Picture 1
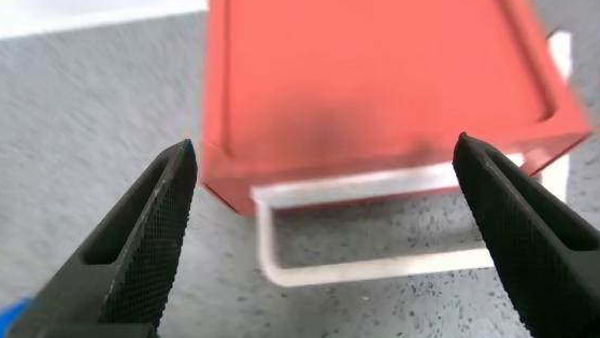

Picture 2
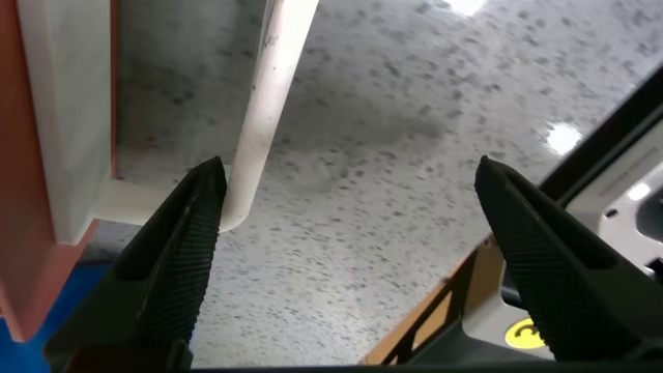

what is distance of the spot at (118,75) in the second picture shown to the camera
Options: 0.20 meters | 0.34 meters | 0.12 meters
0.12 meters
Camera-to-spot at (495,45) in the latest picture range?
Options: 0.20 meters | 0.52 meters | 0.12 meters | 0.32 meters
0.12 meters
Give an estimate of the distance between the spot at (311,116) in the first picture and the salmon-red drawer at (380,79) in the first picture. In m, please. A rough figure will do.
0.05 meters
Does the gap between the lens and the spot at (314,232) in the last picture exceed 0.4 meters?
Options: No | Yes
No
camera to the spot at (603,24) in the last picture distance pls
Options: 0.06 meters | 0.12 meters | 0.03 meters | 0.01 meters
0.12 meters
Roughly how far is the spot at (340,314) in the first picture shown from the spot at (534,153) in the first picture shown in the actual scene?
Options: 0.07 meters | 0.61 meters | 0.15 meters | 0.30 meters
0.15 meters
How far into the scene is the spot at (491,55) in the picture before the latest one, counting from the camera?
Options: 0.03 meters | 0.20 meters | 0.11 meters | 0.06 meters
0.20 meters
